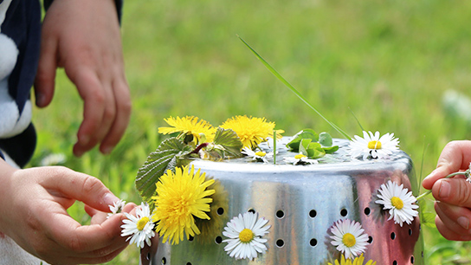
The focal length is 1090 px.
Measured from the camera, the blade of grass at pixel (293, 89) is 72cm away.
